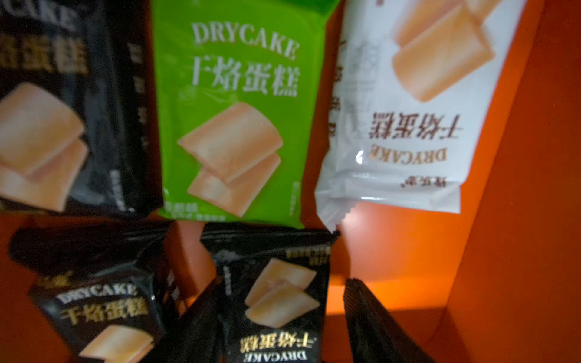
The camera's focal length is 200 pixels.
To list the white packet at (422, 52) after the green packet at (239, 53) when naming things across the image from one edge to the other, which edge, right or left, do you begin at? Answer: left
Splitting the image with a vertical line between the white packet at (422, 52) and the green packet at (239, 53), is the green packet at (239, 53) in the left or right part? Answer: left
